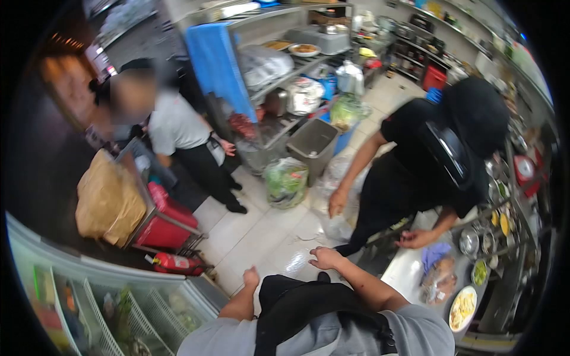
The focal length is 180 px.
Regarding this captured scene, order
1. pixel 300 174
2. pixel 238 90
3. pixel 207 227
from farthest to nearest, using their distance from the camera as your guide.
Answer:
pixel 207 227
pixel 300 174
pixel 238 90

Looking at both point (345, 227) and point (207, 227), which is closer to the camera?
point (345, 227)

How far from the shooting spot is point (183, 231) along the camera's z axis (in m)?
1.363

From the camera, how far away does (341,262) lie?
0.544 meters

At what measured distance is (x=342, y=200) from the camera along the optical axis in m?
0.741

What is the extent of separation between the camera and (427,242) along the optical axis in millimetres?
493

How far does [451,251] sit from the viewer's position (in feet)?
1.846

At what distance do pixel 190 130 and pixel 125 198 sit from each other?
0.559 m

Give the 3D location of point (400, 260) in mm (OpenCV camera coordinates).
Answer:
(521, 341, 652)

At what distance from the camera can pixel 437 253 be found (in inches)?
23.20

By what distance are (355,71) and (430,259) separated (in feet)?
5.113

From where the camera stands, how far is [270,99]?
50.00 inches

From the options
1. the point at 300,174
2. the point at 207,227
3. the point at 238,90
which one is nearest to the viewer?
the point at 238,90

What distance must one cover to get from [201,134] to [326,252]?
0.784 m

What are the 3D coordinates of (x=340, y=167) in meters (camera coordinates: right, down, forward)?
(0.439, -0.143, 1.401)

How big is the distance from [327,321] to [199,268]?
1327mm

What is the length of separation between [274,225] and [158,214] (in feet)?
3.200

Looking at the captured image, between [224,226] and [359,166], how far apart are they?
1.356 meters

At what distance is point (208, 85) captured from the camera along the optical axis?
986 millimetres

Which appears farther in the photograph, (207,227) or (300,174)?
(207,227)

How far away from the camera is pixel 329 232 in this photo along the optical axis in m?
1.469

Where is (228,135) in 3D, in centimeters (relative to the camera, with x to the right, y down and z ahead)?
(-47.0, -41.7, 143.7)

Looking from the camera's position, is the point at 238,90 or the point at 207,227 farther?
the point at 207,227
